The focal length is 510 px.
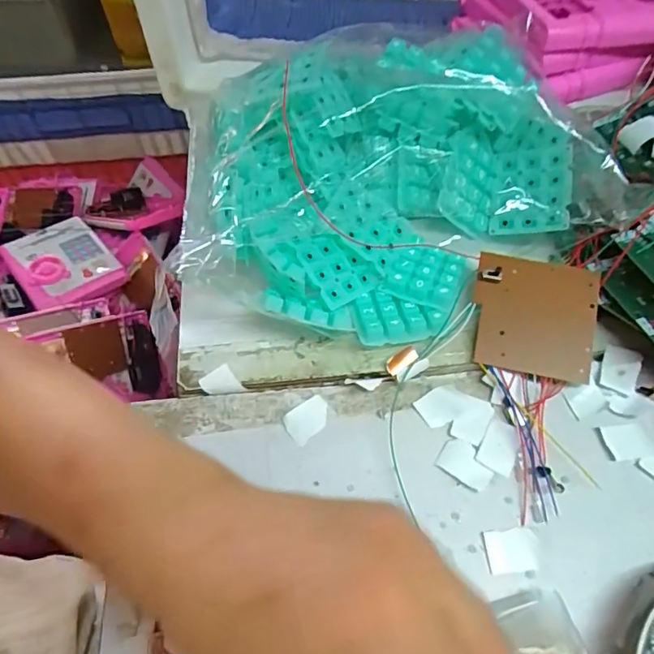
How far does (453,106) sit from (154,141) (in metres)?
0.805

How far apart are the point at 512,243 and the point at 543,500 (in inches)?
6.82

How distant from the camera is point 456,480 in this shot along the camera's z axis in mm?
289

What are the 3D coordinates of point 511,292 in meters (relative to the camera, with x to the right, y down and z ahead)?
(0.116, -0.022, 0.324)

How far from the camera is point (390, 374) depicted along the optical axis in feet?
1.012

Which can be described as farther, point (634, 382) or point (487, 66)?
point (487, 66)

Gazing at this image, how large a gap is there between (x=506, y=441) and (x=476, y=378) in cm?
4.3

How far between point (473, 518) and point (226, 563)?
16.5cm

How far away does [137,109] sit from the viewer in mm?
935

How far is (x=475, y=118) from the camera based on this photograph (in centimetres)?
35.6

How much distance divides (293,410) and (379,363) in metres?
0.060

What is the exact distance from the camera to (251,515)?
0.175 metres

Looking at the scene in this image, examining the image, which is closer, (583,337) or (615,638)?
(615,638)

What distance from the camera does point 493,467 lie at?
29.2 cm

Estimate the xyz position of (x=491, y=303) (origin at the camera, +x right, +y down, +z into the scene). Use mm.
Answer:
(103, -15, 322)

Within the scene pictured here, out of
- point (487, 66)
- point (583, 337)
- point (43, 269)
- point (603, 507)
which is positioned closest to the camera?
point (603, 507)

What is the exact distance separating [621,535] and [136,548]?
0.248 metres

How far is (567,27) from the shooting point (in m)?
0.382

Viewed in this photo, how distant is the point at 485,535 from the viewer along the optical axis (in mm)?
275

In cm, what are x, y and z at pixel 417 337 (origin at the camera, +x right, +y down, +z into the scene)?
(5.6, 0.7, 31.7)

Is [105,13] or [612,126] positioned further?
[105,13]

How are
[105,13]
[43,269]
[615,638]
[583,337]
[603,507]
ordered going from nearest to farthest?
[615,638], [603,507], [583,337], [43,269], [105,13]

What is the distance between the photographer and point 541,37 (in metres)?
0.382
